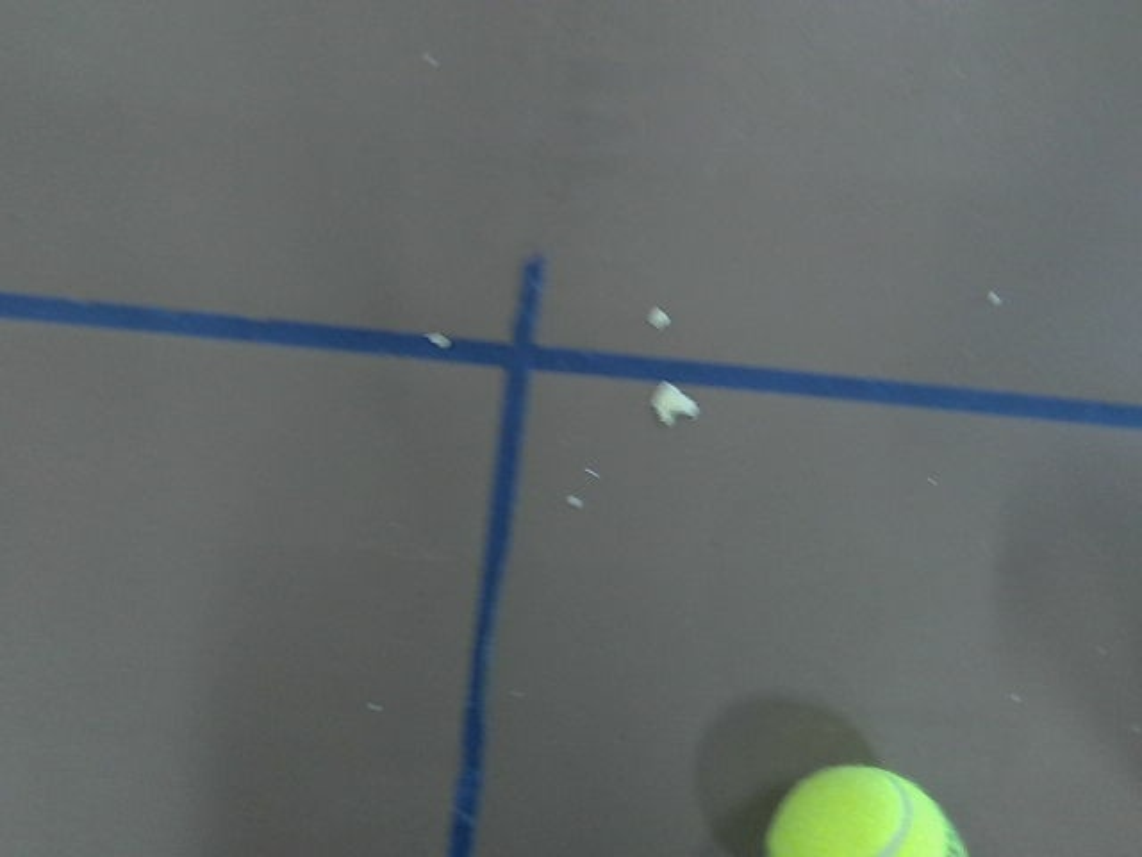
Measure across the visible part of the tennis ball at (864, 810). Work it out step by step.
Real size ≈ 6.0 cm
Endpoints: (775, 810), (943, 810)
Size in the image = 943 - 775 = 168 px
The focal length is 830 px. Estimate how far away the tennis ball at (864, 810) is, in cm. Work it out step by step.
Distance = focal length * real size / size in the image = 830 * 6.0 / 168 = 29.6 cm
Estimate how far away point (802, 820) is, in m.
0.30
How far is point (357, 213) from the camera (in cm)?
31.6
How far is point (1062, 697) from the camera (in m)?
0.33
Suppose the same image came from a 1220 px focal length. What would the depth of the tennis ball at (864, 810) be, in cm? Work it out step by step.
Distance = focal length * real size / size in the image = 1220 * 6.0 / 168 = 43.6 cm
